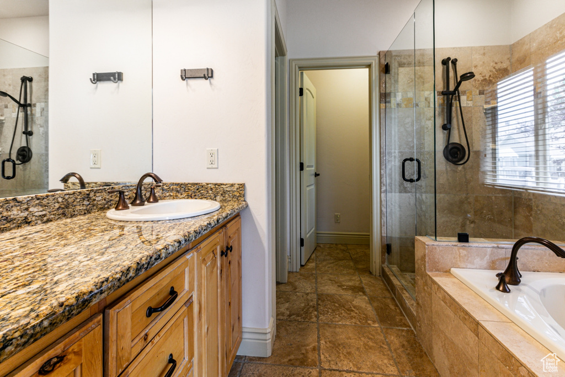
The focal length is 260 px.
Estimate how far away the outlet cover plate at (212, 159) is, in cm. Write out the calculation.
Endpoints: (212, 148), (212, 168)
True size ≈ 11.2 cm
Size in pixels = 168 - 148 = 20 px
Distance from the camera = focal length * true size / size in pixels = 260 * 11.2 / 20 = 145.6 cm
